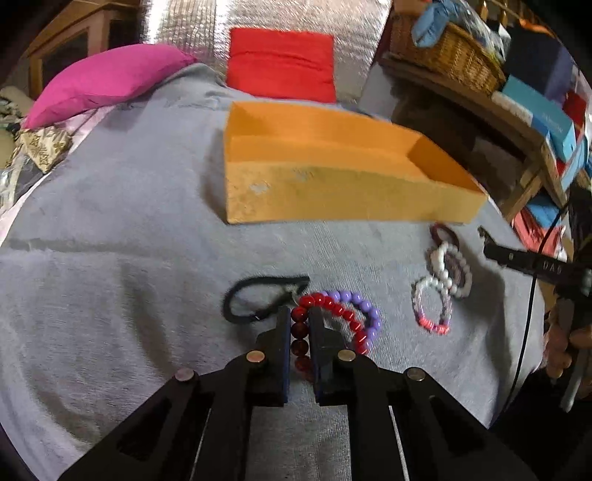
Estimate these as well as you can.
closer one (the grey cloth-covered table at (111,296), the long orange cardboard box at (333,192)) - The grey cloth-covered table.
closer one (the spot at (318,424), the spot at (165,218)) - The spot at (318,424).
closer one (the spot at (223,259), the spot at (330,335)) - The spot at (330,335).
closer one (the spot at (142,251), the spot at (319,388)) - The spot at (319,388).
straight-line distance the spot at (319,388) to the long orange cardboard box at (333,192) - 167 millimeters.
